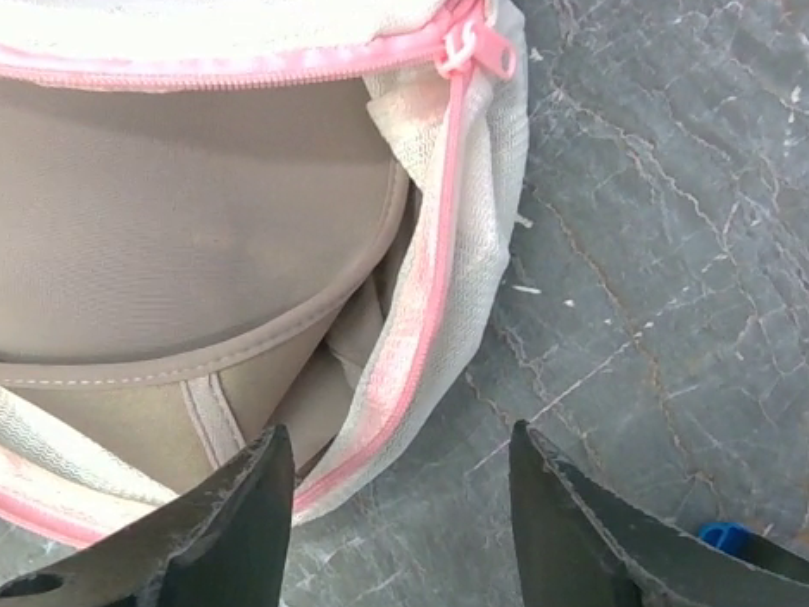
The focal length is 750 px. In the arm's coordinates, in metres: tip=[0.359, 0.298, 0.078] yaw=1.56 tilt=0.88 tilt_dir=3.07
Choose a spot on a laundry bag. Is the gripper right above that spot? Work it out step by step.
Laundry bag: at (135, 162)
Going straight down, the gripper lands at: (397, 435)
Gap right in the picture ~ -0.054 m
Gap up in the picture ~ 0.057 m
Picture right, in the arm's axes = (cos(yaw), sin(yaw)) = (cos(1.56), sin(1.56)) = (0.011, 1.000)
Picture up, in the arm's axes = (-sin(yaw), cos(yaw)) = (-1.000, 0.011)
Move = gap right * picture right + gap up * picture up = -0.054 * (0.011, 1.000) + 0.057 * (-1.000, 0.011) = (-0.058, -0.053) m
New position = tip + move = (0.359, 0.298) + (-0.058, -0.053) = (0.301, 0.245) m
Length of the move = sqrt((-0.058)**2 + (-0.053)**2) = 0.079 m
Lined up (within 0.02 m)? 0.079 >= 0.02, so no
